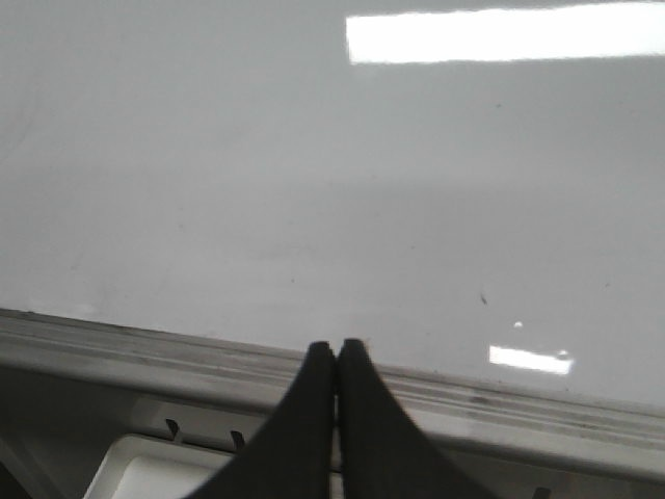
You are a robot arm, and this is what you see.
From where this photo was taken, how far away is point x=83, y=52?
Roughly 19.7 cm
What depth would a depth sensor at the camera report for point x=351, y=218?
Roughly 17.7 cm
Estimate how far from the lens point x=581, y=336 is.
Roughly 16.1 cm
